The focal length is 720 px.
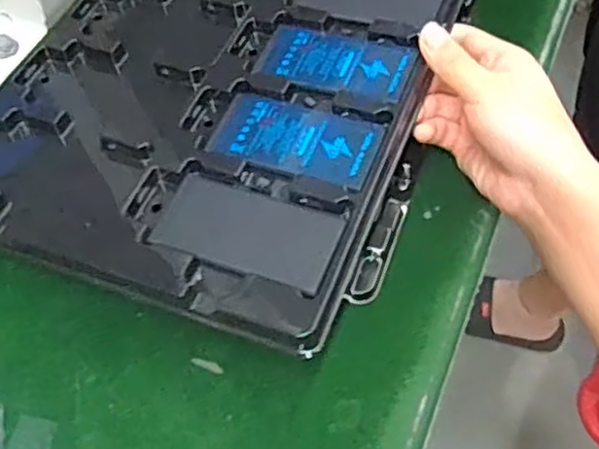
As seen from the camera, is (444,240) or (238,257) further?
(444,240)

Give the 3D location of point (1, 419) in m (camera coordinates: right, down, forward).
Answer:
(-0.135, 0.088, 0.330)

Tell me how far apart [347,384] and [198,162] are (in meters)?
0.13

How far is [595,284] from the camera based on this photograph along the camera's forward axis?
36.4 cm

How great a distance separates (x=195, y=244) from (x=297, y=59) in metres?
0.13

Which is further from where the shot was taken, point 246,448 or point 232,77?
point 232,77

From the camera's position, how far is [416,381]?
0.35 m

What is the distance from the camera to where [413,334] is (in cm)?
36.6

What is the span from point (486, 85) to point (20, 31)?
29.1 cm

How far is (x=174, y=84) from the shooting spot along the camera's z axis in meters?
0.41

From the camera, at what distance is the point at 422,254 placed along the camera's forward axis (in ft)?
1.29

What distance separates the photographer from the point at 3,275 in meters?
0.36

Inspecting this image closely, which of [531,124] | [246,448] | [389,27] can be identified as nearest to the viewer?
[246,448]

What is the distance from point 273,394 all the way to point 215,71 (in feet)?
0.59

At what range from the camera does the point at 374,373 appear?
35.3 cm

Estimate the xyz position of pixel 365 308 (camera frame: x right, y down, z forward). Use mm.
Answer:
(34, 43, 372)

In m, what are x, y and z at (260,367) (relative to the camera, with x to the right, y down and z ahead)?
(-0.019, 0.069, 0.349)

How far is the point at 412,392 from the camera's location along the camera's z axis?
349 mm

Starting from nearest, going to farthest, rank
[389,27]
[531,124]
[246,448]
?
[246,448], [531,124], [389,27]

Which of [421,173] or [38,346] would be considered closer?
[38,346]

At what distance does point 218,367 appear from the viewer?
1.142 ft

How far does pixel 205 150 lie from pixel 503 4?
26.2 cm

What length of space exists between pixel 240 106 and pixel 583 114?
539mm
